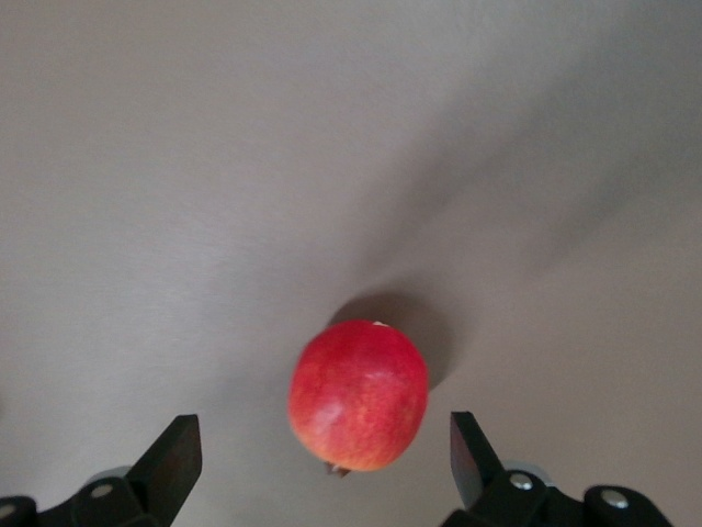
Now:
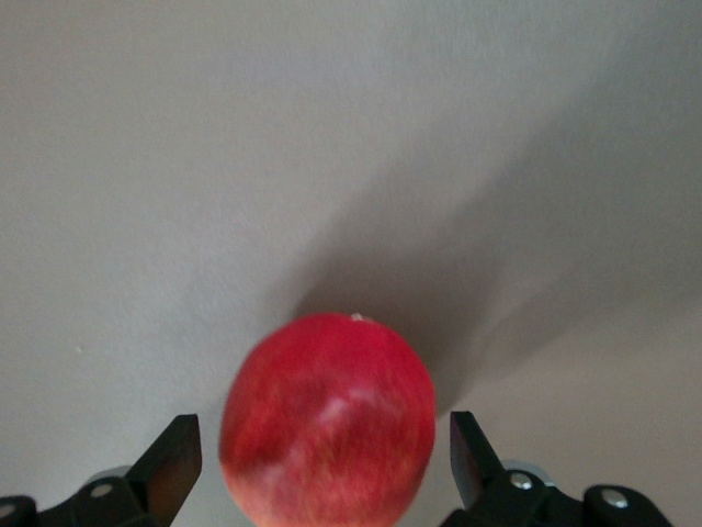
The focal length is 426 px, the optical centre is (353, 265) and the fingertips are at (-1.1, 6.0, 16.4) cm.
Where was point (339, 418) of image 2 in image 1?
[368, 389]
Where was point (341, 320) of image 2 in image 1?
[369, 325]
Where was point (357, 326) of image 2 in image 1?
[378, 330]
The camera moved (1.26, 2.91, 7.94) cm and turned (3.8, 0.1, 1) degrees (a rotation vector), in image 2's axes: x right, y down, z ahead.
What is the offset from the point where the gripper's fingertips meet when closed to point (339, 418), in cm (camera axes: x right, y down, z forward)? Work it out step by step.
In image 1: (368, 389)
Lens distortion: small
Corrected for the turn = (368, 389) rotated by (-3.8, -0.1, -1) degrees = (370, 420)
Parallax in x = 370 − 339 = 31 px
Pixels from centre = 370 − 353 = 17 px
Depth = (focal length × move right − pixels from centre × move ahead) ÷ parallax = (426 × 1.26 − 17 × 7.94) ÷ 31 = (536.76 − 134.98) ÷ 31 = 401.78 ÷ 31 = 13.0 cm
Right of the camera = (x − centre x) × depth ÷ focal length = (339 − 353) × 13.0 ÷ 426 = -0.4 cm
Down from the camera = (y − centre y) × depth ÷ focal length = (418 − 265) × 13.0 ÷ 426 = 4.7 cm
From the fingertips = (right, down, depth) − fingertips = (-0.4, 4.7, 13.0) − (-1.1, 6.0, 16.4) = (0.7, -1.3, -3.4) cm
Between the fingers? maybe
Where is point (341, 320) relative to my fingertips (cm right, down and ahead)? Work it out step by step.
In image 1: (369, 325)
Lens distortion: small
Corrected for the turn = (369, 325) rotated by (-3.8, -0.1, -1) degrees = (370, 354)
Parallax in y = 354 − 320 = 34 px
Pixels from centre = 354 − 265 = 89 px
Depth = (focal length × move down − pixels from centre × move ahead) ÷ parallax = (426 × 2.91 − 89 × 7.94) ÷ 34 = (1239.66 − 706.66) ÷ 34 = 533 ÷ 34 = 15.7 cm
Right of the camera = (x − centre x) × depth ÷ focal length = (341 − 353) × 15.7 ÷ 426 = -0.4 cm
Down from the camera = (y − centre y) × depth ÷ focal length = (320 − 265) × 15.7 ÷ 426 = 2.0 cm
From the fingertips = (right, down, depth) − fingertips = (-0.4, 2.0, 15.7) − (-1.1, 6.0, 16.4) = (0.7, -4.0, -0.7) cm
Between the fingers? no
